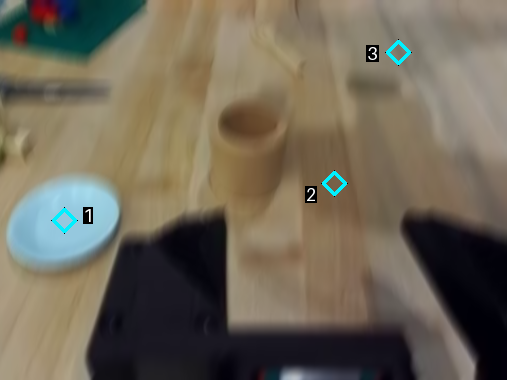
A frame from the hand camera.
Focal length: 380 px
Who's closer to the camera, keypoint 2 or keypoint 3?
Keypoint 2 is closer.
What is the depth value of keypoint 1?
That's 0.277 m.
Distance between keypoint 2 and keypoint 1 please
Close to 0.213 m.
